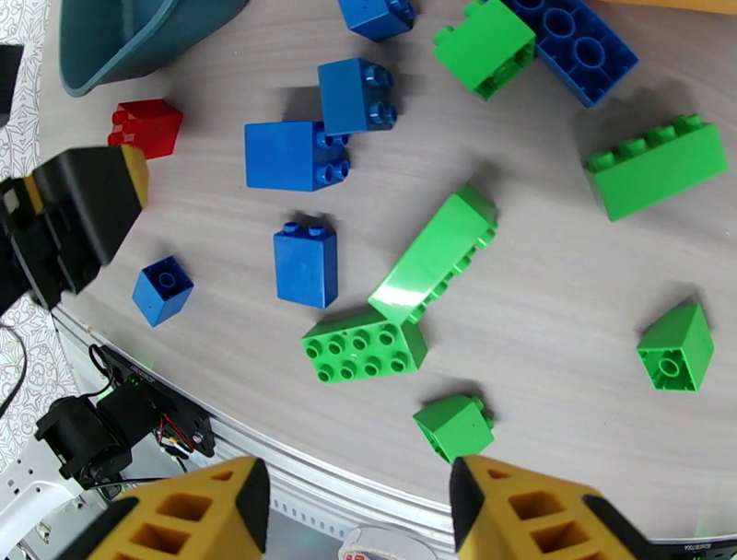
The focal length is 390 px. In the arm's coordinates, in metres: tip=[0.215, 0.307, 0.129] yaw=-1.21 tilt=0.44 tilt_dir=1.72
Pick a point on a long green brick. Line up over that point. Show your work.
Long green brick: pixel (362, 346)
Going straight down, the gripper lands at: (468, 301)
Error right in the image ≈ -0.048 m
Error up in the image ≈ -0.025 m
Image right, in the arm's axes = (cos(yaw), sin(yaw)) = (cos(-1.21), sin(-1.21)) = (0.353, -0.936)
Image up, in the arm's axes = (-sin(yaw), cos(yaw)) = (0.936, 0.353)
Move = error right × image right + error up × image up = -0.048 × (0.353, -0.936) + (-0.025) × (0.936, 0.353) = (-0.040, 0.036) m
Target = tip + move = (0.215, 0.307) + (-0.040, 0.036) = (0.175, 0.343) m
Distance to move = √((-0.040)² + 0.036²) = 0.054 m
Lined up before moving (within 0.02 m)? 0.054 ≥ 0.02, so no
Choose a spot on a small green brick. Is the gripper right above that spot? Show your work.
Small green brick: pixel (489, 47)
Going straight down, the gripper lands at: (468, 301)
Error right in the image ≈ 0.012 m
Error up in the image ≈ 0.111 m
Image right, in the arm's axes = (cos(yaw), sin(yaw)) = (cos(-1.21), sin(-1.21)) = (0.353, -0.936)
Image up, in the arm's axes = (-sin(yaw), cos(yaw)) = (0.936, 0.353)
Move = error right × image right + error up × image up = 0.012 × (0.353, -0.936) + 0.111 × (0.936, 0.353) = (0.108, 0.028) m
Target = tip + move = (0.215, 0.307) + (0.108, 0.028) = (0.323, 0.335) m
Distance to move = √(0.108² + 0.028²) = 0.112 m
Lined up (within 0.02 m)? 0.112 ≥ 0.02, so no
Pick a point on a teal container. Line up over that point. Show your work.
Teal container: pixel (111, 40)
Going straight down, the gripper lands at: (468, 301)
Error right in the image ≈ -0.256 m
Error up in the image ≈ 0.181 m
Image right, in the arm's axes = (cos(yaw), sin(yaw)) = (cos(-1.21), sin(-1.21)) = (0.353, -0.936)
Image up, in the arm's axes = (-sin(yaw), cos(yaw)) = (0.936, 0.353)
Move = error right × image right + error up × image up = -0.256 × (0.353, -0.936) + 0.181 × (0.936, 0.353) = (0.079, 0.304) m
Target = tip + move = (0.215, 0.307) + (0.079, 0.304) = (0.294, 0.611) m
Distance to move = √(0.079² + 0.304²) = 0.314 m
Lined up before moving (within 0.02 m)? 0.314 ≥ 0.02, so no
